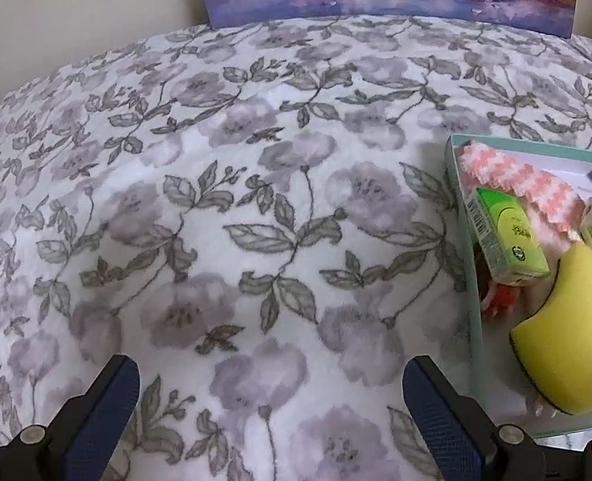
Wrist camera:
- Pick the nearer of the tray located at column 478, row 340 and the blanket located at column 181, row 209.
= tray
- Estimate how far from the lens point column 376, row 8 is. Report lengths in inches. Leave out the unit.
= 17.8
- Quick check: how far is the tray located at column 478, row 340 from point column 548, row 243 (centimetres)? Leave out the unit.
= 9.6
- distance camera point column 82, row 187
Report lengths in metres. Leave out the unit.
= 0.329
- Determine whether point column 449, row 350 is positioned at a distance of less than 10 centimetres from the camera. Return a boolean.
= False
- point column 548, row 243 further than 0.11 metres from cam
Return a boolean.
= True
